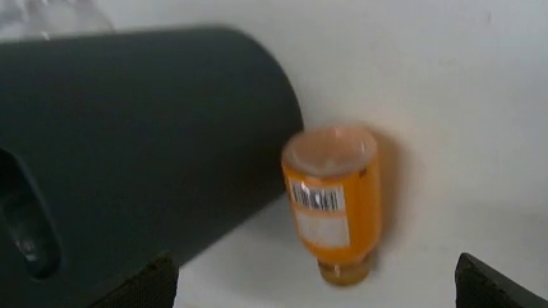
1. From this vantage point, how far off is the orange bottle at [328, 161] in cm?
31.0
